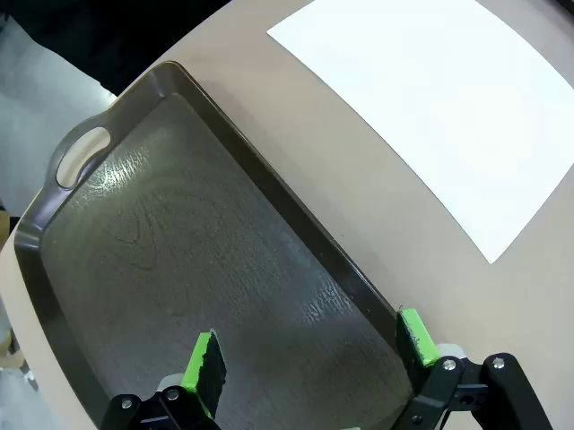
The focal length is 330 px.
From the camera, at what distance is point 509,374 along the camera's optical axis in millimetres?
75

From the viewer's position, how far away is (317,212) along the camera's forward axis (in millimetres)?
250

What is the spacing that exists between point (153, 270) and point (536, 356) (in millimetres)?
340

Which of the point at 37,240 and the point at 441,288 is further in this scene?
the point at 37,240

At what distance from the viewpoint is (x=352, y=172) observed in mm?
250

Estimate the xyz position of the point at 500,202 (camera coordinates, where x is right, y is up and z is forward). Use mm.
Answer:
(174, 14, 224)

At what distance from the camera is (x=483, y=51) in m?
0.245

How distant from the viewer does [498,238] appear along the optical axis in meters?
0.221

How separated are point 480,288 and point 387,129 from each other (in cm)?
14.9

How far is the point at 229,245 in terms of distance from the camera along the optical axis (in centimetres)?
25.3

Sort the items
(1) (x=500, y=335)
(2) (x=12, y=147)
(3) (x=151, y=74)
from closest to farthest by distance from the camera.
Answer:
(1) (x=500, y=335) → (3) (x=151, y=74) → (2) (x=12, y=147)

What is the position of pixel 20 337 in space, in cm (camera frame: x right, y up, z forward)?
(-34.1, -15.0, 29.2)

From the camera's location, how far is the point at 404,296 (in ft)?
0.750

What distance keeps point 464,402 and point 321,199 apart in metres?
0.187

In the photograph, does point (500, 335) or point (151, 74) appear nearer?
point (500, 335)

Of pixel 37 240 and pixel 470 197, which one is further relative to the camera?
pixel 37 240

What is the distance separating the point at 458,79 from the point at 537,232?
0.151m

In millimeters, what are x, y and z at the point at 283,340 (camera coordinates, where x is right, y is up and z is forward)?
(-2, -92, 234)

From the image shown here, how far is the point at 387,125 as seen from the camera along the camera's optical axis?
0.251 m

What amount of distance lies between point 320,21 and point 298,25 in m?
0.023

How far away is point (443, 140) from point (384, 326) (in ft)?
0.510

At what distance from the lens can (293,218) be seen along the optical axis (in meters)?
0.243

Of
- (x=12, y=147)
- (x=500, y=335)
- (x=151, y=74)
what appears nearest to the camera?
(x=500, y=335)
